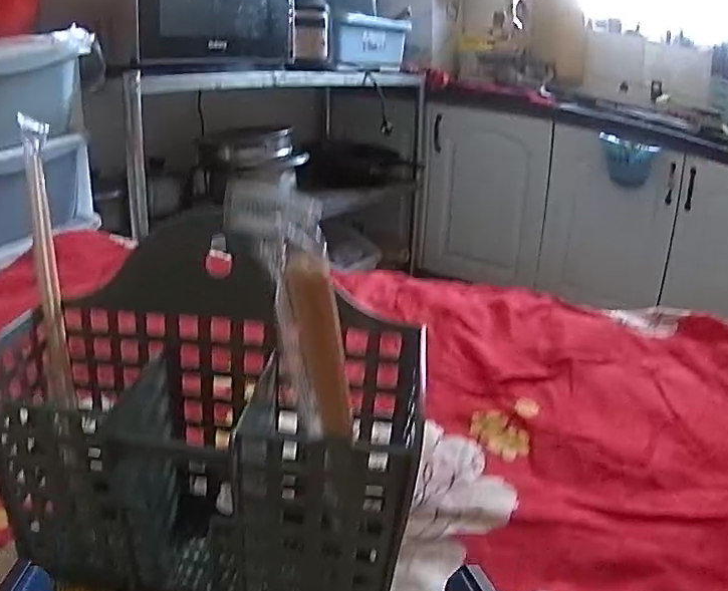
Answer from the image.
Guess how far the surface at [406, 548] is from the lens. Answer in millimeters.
Depth: 290 millimeters.
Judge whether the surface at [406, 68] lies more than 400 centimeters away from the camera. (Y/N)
N.
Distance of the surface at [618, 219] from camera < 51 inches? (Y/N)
N.
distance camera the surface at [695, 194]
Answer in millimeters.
Estimated at 1615 millimeters.
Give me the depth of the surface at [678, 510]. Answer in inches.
12.5 inches.
